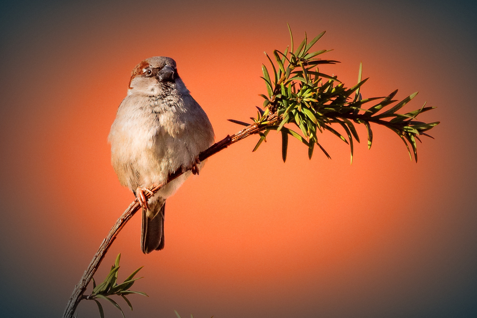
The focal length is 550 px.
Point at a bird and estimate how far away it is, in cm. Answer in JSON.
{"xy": [157, 140], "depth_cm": 34.0}
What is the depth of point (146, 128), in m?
0.342
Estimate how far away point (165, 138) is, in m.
0.341
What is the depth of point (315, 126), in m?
0.236
